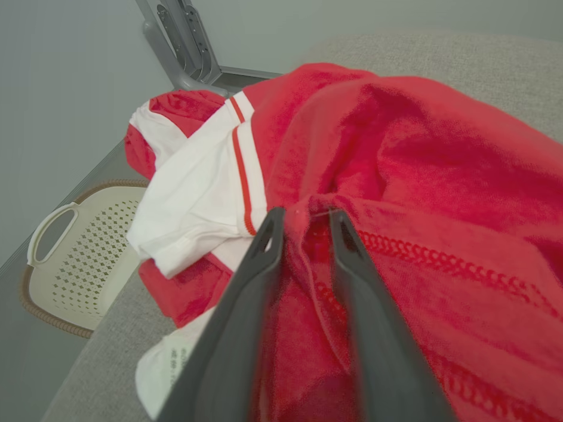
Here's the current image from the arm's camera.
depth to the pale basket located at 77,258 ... 54.4 centimeters.
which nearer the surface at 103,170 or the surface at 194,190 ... The surface at 194,190.
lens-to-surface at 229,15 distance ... 69.0 centimeters.
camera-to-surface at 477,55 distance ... 22.9 centimeters.
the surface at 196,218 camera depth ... 14.9 centimeters.
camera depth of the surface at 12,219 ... 55.0 centimeters.
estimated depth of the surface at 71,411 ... 16.3 centimeters.
